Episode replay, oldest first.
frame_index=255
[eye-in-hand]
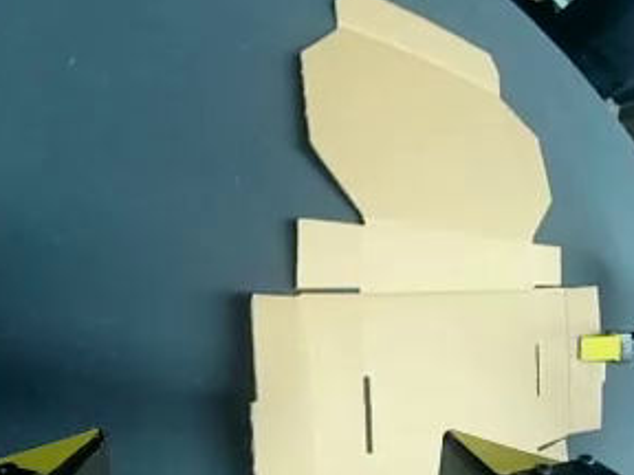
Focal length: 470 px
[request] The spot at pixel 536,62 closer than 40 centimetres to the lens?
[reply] Nope.
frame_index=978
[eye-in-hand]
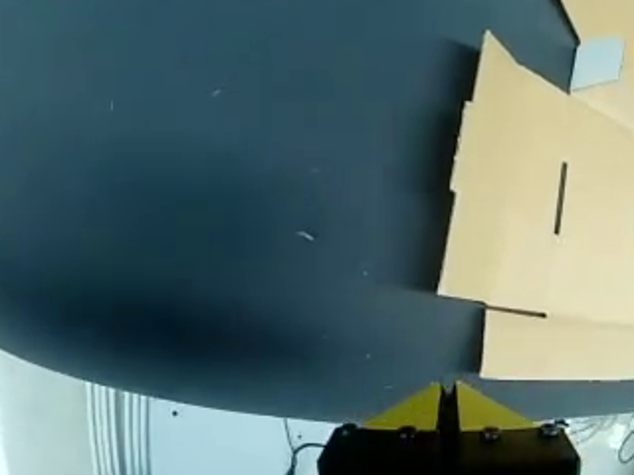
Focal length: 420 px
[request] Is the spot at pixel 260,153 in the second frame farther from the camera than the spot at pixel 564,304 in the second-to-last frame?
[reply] Nope.
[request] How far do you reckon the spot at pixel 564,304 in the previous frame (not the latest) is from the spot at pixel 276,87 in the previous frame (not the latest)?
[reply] Around 33.0 centimetres.
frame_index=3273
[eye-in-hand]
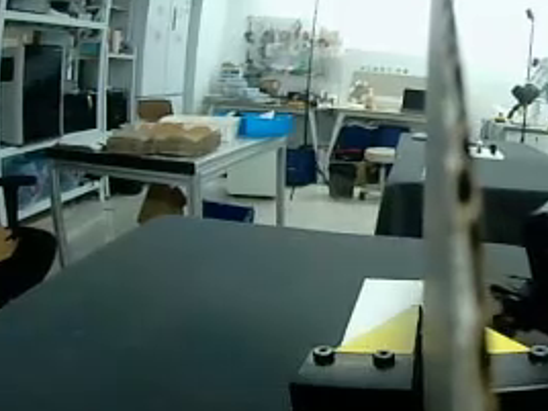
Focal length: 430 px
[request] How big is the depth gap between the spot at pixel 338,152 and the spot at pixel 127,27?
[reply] Around 64.3 centimetres.
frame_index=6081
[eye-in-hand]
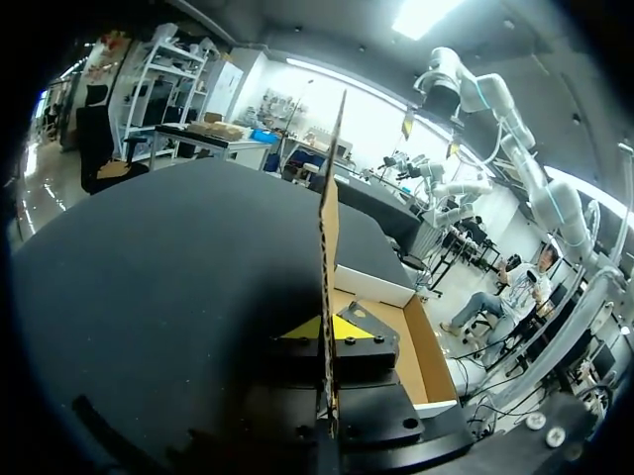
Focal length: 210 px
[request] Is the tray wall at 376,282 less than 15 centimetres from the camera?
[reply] Nope.
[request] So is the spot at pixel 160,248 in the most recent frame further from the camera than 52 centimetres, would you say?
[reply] Nope.
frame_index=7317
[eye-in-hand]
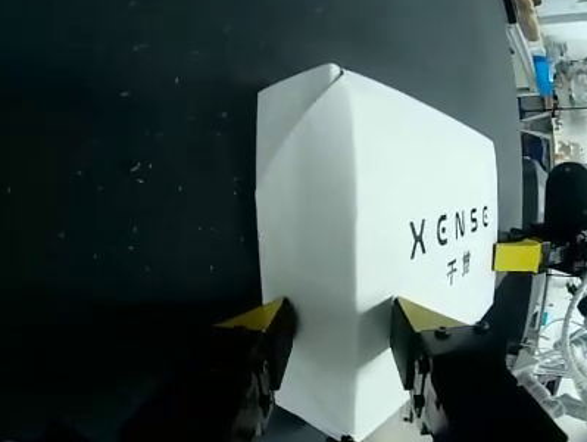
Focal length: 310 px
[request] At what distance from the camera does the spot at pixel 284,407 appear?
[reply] Around 12.4 centimetres.
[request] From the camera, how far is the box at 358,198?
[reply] Around 9.5 centimetres.
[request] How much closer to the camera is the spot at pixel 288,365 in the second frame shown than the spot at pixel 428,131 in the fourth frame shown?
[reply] 369.5 centimetres.
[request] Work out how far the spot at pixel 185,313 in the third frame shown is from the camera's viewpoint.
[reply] Around 48.7 centimetres.
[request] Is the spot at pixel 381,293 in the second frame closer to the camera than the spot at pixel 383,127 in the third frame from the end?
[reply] Yep.
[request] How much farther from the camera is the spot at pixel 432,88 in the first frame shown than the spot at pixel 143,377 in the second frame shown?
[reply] 16.6 centimetres.
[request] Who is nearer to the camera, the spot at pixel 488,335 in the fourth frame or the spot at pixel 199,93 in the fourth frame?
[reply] The spot at pixel 488,335 in the fourth frame.
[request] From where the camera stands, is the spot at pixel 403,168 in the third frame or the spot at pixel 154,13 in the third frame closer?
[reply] The spot at pixel 403,168 in the third frame.
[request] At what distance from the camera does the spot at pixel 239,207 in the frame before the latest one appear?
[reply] Around 41.2 centimetres.
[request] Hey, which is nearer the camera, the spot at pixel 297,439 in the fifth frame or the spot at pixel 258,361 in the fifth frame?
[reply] The spot at pixel 258,361 in the fifth frame.
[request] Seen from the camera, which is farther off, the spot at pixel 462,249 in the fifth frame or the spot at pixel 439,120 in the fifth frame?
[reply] The spot at pixel 462,249 in the fifth frame.
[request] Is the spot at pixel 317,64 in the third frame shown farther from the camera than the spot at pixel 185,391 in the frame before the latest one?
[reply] Yep.
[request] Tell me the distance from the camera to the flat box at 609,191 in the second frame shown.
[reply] Around 21.7 centimetres.
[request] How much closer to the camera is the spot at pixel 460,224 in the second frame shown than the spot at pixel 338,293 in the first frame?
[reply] 7.2 centimetres.
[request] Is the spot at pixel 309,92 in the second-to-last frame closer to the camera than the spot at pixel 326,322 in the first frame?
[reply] Nope.
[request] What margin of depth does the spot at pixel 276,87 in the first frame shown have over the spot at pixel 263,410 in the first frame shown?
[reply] Around 6.3 centimetres.
